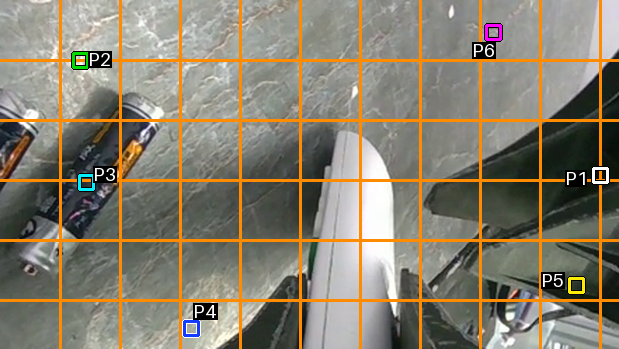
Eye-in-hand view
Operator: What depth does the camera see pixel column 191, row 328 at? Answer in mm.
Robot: 173 millimeters
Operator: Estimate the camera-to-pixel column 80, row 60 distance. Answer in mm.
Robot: 128 millimeters
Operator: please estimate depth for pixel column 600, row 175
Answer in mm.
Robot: 267 millimeters
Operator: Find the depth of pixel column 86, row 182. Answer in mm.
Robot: 125 millimeters
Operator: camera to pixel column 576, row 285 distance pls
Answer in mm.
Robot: 243 millimeters
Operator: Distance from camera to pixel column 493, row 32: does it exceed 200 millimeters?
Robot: yes
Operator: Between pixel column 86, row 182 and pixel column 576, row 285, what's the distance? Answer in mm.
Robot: 201 millimeters
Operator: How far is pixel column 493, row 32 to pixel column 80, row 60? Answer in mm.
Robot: 287 millimeters
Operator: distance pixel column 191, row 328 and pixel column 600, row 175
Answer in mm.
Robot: 196 millimeters
